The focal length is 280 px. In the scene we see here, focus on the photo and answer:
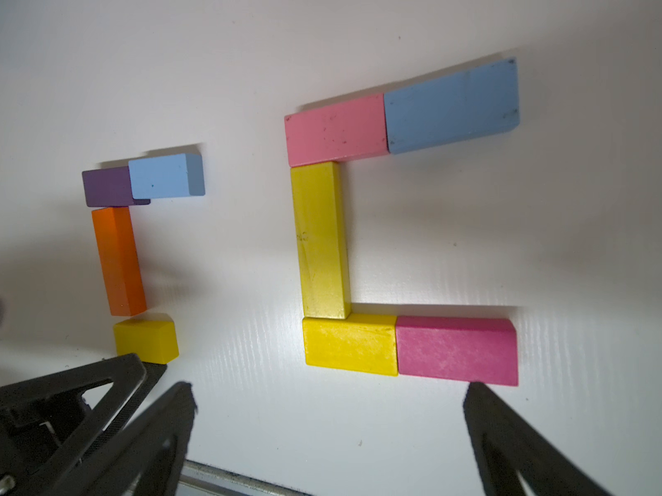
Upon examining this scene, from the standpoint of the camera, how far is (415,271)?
170 mm

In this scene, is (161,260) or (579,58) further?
(161,260)

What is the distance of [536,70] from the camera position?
141 millimetres

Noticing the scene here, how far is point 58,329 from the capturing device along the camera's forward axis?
0.953 ft

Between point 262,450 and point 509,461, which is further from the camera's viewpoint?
point 262,450

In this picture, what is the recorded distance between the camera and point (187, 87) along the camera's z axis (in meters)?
0.204

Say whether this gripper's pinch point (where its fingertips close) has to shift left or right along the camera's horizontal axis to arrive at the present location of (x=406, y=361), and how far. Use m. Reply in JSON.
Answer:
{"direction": "right", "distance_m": 0.046}

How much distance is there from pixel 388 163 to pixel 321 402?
0.160 metres

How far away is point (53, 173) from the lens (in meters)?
0.264

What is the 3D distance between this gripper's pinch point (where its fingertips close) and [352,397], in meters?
0.108

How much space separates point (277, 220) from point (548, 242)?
15.8 centimetres

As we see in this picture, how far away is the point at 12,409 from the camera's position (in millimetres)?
151

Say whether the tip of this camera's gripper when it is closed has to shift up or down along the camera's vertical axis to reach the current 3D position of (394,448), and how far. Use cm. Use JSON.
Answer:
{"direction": "down", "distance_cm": 7.5}

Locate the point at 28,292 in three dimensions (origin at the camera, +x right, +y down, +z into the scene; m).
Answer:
(-0.338, 0.046, 0.300)

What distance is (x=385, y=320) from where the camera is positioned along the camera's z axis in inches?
6.70

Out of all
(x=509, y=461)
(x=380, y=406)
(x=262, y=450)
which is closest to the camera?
(x=509, y=461)

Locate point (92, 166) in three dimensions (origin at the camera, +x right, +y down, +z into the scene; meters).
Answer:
(-0.217, -0.069, 0.246)

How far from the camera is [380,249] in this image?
175 millimetres

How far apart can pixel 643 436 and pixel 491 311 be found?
0.288ft

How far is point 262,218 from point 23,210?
0.293 m

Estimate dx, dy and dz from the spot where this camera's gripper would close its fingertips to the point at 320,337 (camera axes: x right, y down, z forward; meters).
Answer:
(-0.005, 0.004, 0.083)

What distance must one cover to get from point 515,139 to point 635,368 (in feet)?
0.401

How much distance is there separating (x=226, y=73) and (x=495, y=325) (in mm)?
227

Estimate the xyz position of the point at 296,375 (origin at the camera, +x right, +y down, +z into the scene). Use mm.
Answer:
(-26, 88, 204)

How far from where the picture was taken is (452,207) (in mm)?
160

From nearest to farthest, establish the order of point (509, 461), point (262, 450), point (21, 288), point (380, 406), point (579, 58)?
point (509, 461) < point (579, 58) < point (380, 406) < point (262, 450) < point (21, 288)

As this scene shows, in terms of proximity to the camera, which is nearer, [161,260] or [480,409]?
[480,409]
